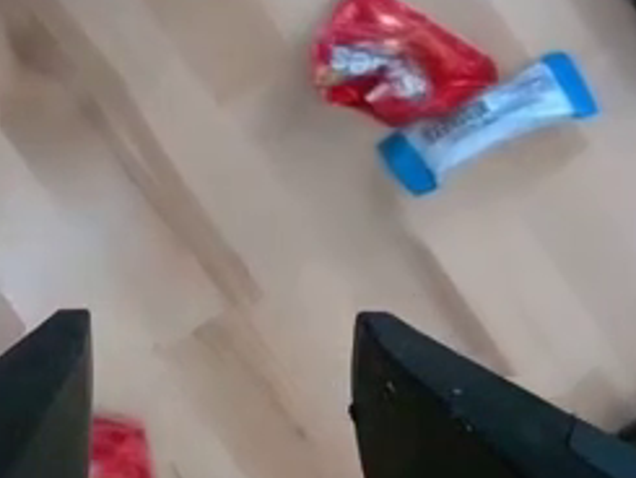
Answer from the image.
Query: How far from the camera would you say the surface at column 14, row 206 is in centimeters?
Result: ~37.8 centimetres.
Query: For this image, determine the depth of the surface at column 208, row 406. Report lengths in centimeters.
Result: ~39.6 centimetres.
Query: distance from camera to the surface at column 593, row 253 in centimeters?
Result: ~41.8 centimetres.
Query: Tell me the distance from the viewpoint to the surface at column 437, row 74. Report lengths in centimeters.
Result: ~39.1 centimetres.
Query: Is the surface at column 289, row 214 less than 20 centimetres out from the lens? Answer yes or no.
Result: No.
